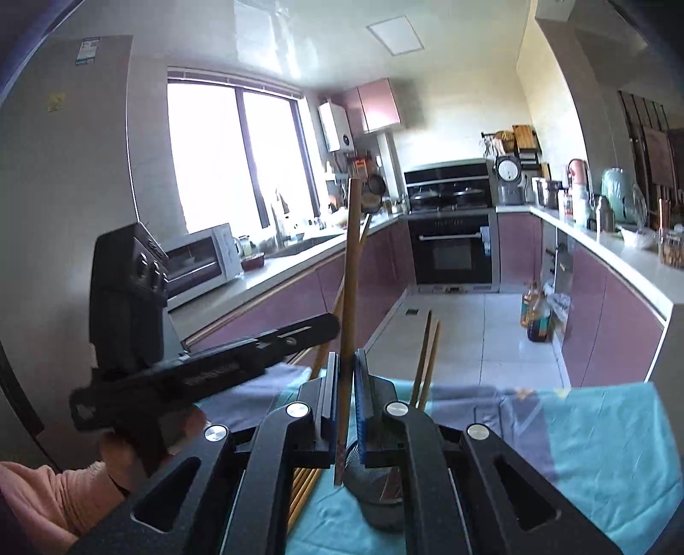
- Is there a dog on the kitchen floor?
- No, there is no dog on the floor.
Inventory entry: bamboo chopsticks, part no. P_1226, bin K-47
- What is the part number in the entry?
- P_1226
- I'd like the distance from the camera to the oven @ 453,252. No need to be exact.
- 228 cm
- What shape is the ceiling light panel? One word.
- Rectangular
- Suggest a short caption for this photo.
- Gripper holding a chopstick in a kitchen
